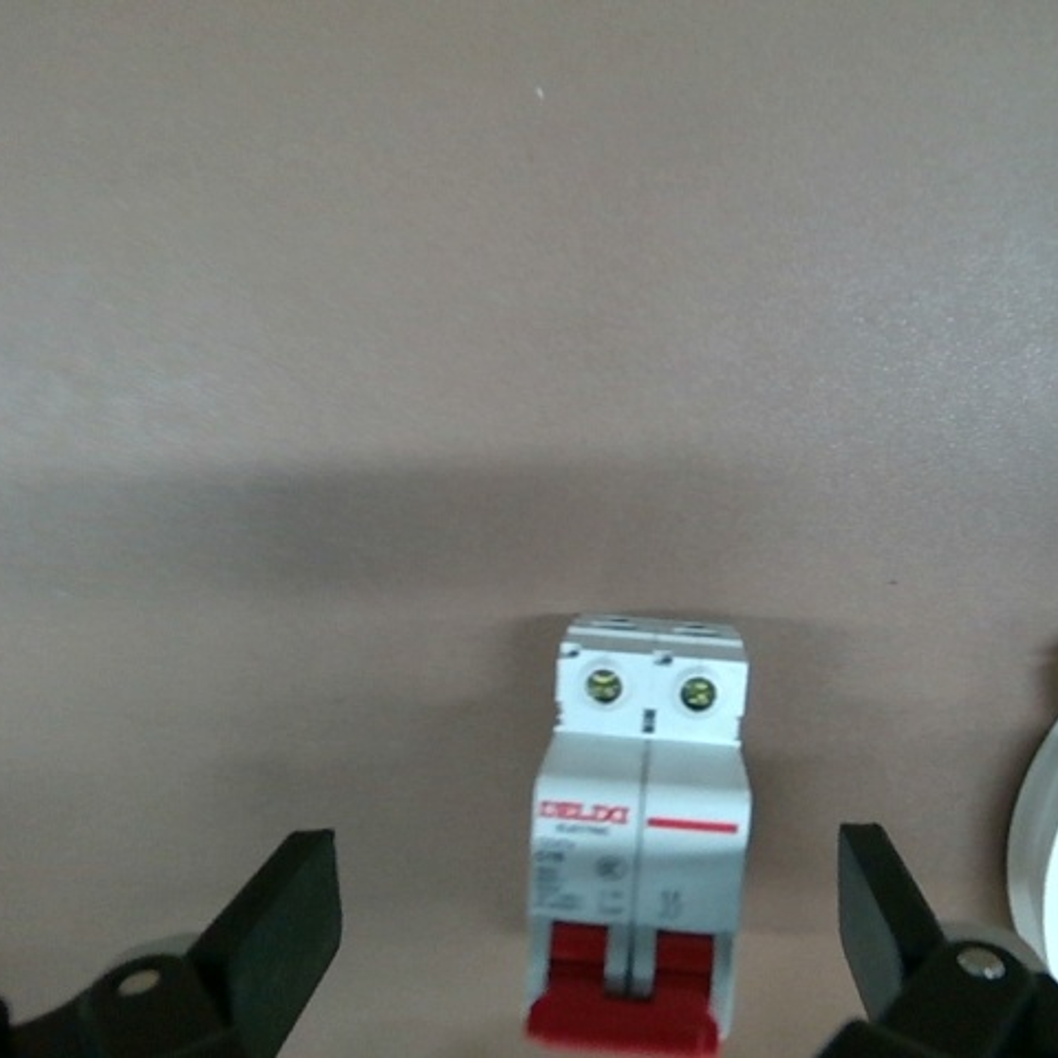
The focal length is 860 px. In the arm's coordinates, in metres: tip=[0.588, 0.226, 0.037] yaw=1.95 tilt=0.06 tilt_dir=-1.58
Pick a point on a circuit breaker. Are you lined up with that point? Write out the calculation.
Circuit breaker: pixel (642, 805)
Going straight down, the gripper lands at: (588, 842)
Error right in the picture ≈ 0.012 m
Error up in the picture ≈ 0.015 m
Picture right, in the arm's axes = (cos(yaw), sin(yaw)) = (cos(1.95), sin(1.95)) = (-0.370, 0.929)
Picture up, in the arm's axes = (-sin(yaw), cos(yaw)) = (-0.929, -0.370)
Move = error right × picture right + error up × picture up = 0.012 × (-0.370, 0.929) + 0.015 × (-0.929, -0.370) = (-0.018, 0.006) m
Target = tip + move = (0.588, 0.226) + (-0.018, 0.006) = (0.570, 0.232) m
Length of the move = √((-0.018)² + 0.006²) = 0.019 m
Lined up (within 0.02 m)? 0.019 < 0.02, so yes
